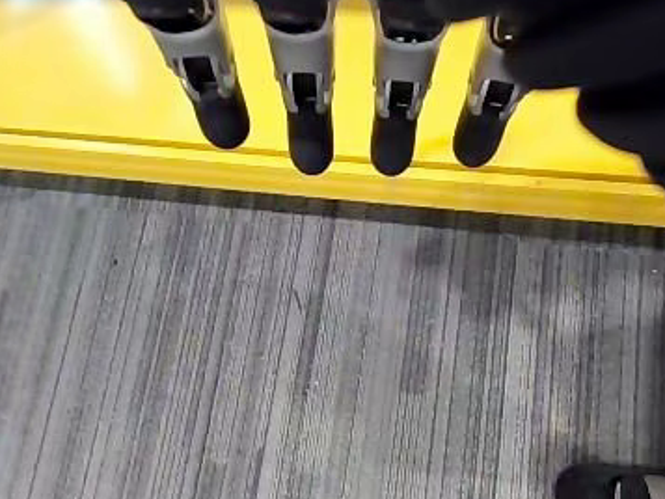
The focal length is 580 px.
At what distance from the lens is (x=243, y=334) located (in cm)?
63.2

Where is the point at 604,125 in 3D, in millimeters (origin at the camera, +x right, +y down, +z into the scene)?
(37, -17, 79)

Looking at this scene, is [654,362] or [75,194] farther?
[75,194]

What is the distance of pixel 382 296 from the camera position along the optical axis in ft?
2.060

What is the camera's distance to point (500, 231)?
24.76 inches

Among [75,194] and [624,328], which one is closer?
[624,328]

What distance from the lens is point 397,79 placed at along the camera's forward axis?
0.484 ft

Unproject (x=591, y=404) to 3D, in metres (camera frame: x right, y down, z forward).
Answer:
(0.256, 0.155, 0.560)

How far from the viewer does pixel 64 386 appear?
643mm

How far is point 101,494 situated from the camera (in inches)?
23.69

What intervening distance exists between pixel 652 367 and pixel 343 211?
361 mm

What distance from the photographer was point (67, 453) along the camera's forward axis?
61.9 centimetres

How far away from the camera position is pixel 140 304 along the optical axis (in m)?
0.662

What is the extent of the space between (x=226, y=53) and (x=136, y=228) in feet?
1.939

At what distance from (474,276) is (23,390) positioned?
0.516 metres

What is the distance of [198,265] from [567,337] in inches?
16.16

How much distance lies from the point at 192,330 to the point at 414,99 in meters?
0.533

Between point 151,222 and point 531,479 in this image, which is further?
point 151,222

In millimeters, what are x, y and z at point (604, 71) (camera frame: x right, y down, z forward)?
(32, -21, 68)

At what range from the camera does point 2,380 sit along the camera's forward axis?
65.6 cm

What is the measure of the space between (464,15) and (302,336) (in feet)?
1.858
